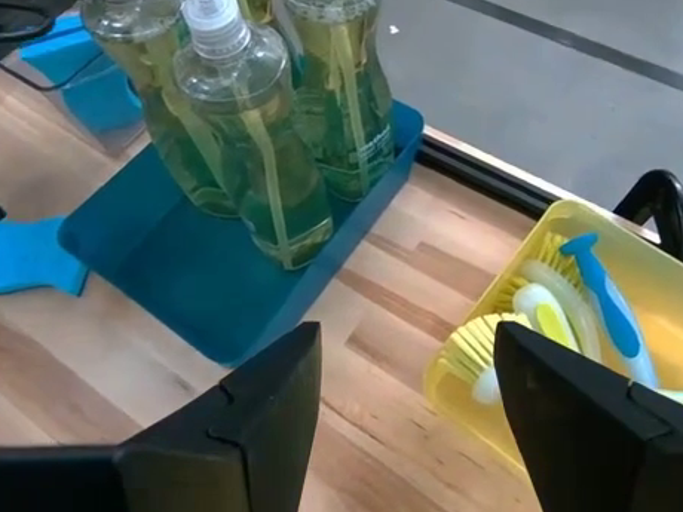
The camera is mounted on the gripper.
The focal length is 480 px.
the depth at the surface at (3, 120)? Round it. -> around 0.52 m
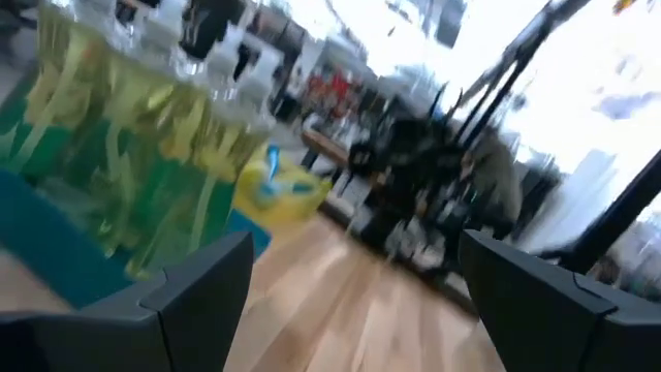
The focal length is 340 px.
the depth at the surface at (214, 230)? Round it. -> around 0.31 m
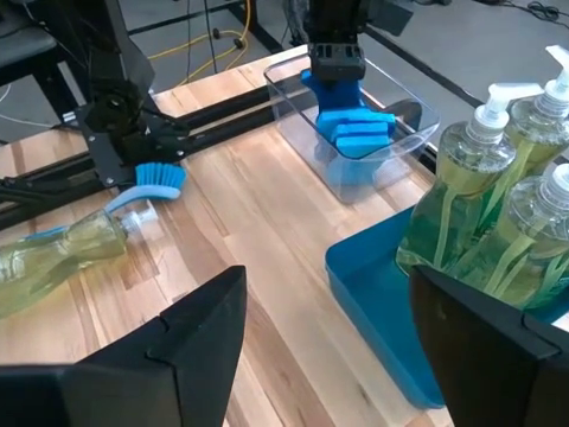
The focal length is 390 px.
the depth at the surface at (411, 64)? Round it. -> around 2.28 m
